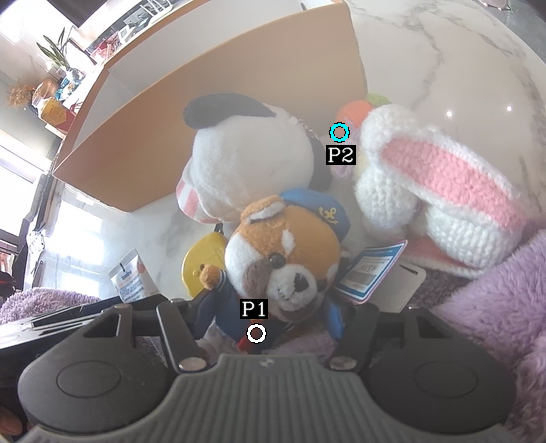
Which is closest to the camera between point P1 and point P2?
point P1
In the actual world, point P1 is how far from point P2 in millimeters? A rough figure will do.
150 millimeters
